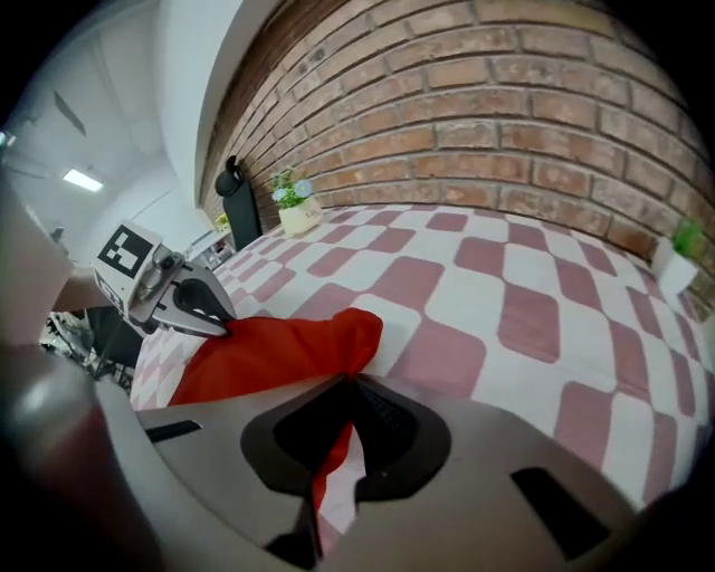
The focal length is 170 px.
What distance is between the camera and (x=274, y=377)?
0.145 metres

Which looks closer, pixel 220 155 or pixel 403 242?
pixel 403 242

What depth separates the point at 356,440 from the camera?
11.1 cm

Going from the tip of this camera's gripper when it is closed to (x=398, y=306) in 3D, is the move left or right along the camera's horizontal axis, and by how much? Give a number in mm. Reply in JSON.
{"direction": "right", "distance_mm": 56}

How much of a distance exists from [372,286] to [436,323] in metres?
0.090

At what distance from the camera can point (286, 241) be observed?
443mm

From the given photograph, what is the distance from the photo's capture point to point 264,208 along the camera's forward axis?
904mm

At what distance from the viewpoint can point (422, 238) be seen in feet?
0.843

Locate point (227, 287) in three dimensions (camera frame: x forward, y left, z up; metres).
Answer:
(0.357, 0.303, 0.009)

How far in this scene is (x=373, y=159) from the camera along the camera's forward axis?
1.165 feet

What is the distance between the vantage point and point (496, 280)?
0.514 feet

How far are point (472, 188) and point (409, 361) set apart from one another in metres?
0.357

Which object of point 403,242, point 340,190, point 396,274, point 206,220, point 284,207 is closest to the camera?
point 396,274

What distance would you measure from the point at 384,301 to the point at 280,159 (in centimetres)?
71.0

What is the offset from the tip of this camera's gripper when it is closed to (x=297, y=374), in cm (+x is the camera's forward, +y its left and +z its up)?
(3.7, 4.3, -2.4)

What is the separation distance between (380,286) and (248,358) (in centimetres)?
17.2

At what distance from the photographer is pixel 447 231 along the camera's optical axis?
25.2cm

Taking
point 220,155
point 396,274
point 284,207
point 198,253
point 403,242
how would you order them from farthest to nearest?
point 198,253
point 220,155
point 284,207
point 403,242
point 396,274

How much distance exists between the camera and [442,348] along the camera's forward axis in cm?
13.0

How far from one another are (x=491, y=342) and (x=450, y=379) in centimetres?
5.0

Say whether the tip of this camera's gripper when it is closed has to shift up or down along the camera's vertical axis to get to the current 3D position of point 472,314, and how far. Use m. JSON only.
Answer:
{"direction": "up", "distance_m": 0.031}

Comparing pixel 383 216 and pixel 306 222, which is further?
pixel 306 222

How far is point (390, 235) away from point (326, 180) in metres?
0.361

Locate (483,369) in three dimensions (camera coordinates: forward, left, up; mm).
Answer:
(106, -102, -61)

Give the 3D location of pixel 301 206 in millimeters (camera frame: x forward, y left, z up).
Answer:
(409, 135, 225)

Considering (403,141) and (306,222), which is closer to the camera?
(403,141)

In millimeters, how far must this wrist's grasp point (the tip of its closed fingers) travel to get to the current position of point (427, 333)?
86
